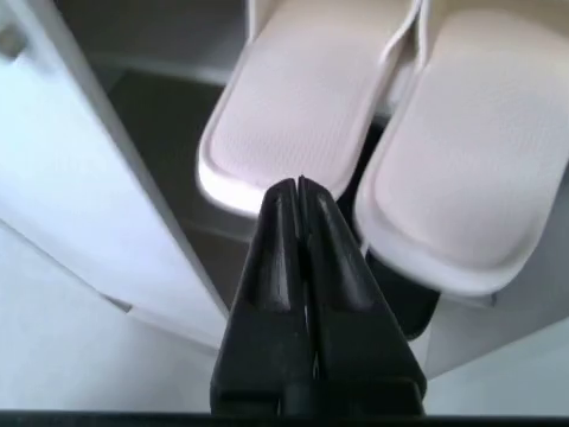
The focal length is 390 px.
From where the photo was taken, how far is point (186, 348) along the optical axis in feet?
2.336

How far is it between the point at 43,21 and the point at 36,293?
0.752 metres

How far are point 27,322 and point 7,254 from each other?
0.632ft

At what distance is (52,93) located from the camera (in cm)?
27.8

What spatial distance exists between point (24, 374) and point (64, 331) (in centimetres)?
9.9

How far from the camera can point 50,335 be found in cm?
75.5

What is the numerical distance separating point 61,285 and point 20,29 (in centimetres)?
71.3

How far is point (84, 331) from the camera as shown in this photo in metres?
0.753

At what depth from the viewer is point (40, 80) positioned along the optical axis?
27.1cm

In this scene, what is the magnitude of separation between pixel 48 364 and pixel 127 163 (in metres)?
0.604

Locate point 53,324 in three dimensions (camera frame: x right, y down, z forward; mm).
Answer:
(-468, 225, 767)

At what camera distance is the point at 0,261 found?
85.8cm

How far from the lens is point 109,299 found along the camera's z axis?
785 mm

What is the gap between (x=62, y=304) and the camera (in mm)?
789

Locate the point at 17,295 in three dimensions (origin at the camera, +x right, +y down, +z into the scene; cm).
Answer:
(-57.4, 17.7, 80.9)

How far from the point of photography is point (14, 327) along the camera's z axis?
0.769 meters

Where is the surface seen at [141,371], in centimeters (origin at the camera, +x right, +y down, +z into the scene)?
(-26.1, 28.9, 69.9)
